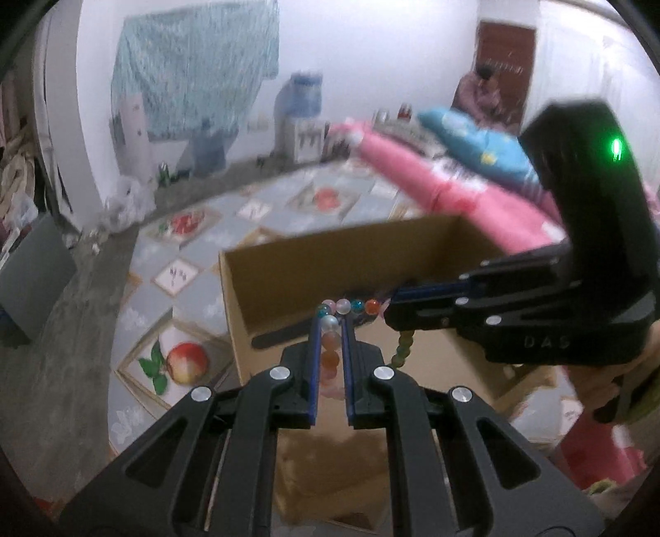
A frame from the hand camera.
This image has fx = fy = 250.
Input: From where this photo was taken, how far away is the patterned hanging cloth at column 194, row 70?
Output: 1.266 m
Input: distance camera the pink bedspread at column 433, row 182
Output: 0.567 m
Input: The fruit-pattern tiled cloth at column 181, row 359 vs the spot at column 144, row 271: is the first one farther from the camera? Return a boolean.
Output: false
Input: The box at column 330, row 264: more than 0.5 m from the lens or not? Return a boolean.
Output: false
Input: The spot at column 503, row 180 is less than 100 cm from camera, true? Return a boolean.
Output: true
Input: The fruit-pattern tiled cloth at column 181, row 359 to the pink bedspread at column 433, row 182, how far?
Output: 0.618 m
